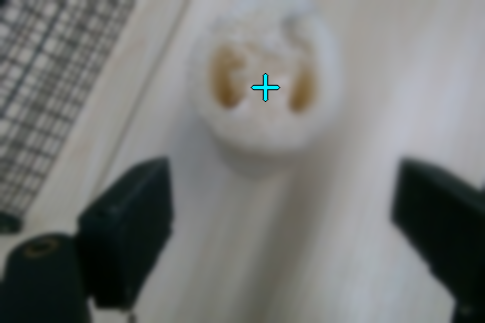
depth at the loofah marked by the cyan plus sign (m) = 0.114
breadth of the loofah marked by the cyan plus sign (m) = 0.057
